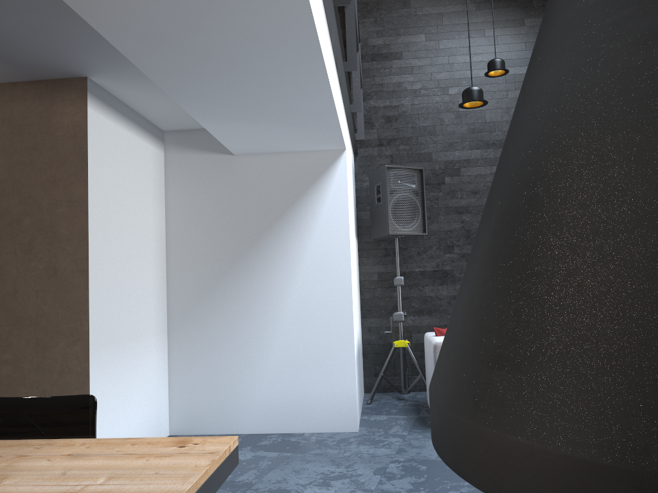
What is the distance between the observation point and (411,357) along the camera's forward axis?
5524mm

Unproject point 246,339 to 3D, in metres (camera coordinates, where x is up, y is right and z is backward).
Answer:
(-0.75, -0.66, -4.57)

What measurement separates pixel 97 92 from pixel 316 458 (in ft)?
9.11

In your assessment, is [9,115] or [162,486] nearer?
[162,486]

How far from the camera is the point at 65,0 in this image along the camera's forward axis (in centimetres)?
214

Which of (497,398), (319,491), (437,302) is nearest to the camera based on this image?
(497,398)

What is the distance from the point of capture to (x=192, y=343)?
4.61 meters

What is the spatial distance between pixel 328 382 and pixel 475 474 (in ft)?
12.5

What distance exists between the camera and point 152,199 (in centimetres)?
445

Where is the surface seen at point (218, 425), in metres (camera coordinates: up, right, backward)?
(-1.44, -0.88, -4.54)

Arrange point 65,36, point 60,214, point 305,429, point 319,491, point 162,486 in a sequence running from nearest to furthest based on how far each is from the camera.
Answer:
point 162,486, point 65,36, point 319,491, point 60,214, point 305,429

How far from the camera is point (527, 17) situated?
243 inches

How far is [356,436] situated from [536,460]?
12.6 feet

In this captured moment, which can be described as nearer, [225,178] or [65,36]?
[65,36]

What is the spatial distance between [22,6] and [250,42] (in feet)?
3.58

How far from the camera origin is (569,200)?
0.74m

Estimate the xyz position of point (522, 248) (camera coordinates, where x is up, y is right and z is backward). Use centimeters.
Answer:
(0, 27, -80)

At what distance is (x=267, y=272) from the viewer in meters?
4.59

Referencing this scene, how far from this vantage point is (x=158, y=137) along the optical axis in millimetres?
4632

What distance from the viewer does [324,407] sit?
447cm

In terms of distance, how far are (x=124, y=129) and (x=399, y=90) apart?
3254 mm

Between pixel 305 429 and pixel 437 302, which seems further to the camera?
pixel 437 302

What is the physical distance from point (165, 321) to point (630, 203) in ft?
14.2
